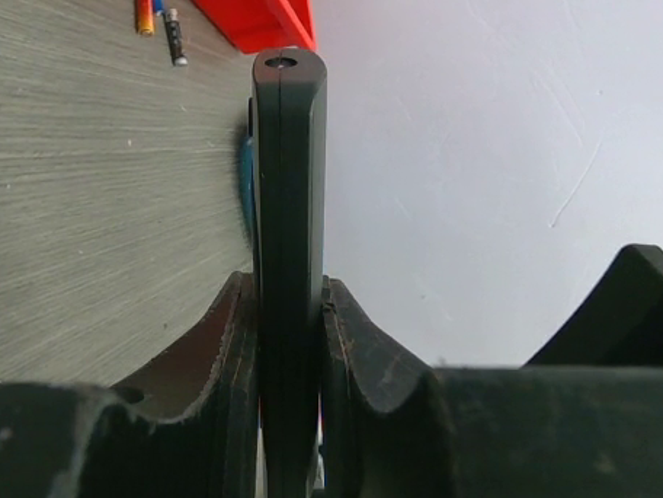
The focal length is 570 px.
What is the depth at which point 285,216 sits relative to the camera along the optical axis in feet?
0.323

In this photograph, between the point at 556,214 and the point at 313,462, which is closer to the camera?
the point at 313,462

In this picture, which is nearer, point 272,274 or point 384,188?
point 272,274

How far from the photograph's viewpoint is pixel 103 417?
0.033 metres

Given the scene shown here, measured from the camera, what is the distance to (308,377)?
0.116 meters

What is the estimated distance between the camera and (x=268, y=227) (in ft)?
0.327

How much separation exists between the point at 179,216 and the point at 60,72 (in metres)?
0.135

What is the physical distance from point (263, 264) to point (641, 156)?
70.1cm

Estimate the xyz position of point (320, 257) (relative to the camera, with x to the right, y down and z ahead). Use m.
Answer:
(-0.002, 0.001, 0.107)

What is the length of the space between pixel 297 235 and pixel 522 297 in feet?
2.231

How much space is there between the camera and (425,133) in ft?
2.337

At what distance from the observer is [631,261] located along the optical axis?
17.1cm

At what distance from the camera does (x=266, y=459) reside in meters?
0.126

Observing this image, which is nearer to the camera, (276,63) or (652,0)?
(276,63)

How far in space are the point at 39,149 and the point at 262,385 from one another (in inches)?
8.03

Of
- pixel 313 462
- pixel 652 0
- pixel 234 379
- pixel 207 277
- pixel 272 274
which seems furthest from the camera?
pixel 652 0

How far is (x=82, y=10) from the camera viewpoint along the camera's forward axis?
311 mm

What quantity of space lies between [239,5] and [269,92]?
438 millimetres

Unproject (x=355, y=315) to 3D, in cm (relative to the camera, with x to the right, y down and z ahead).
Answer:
(0.5, 1.3, 11.3)

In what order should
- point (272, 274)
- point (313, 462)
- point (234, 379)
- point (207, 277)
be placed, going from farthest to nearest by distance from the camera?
point (207, 277)
point (313, 462)
point (272, 274)
point (234, 379)

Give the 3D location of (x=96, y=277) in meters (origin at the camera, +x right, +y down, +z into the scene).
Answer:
(-0.121, 0.015, 0.289)

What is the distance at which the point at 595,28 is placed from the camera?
0.666m

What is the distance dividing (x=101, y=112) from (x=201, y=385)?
0.281 m
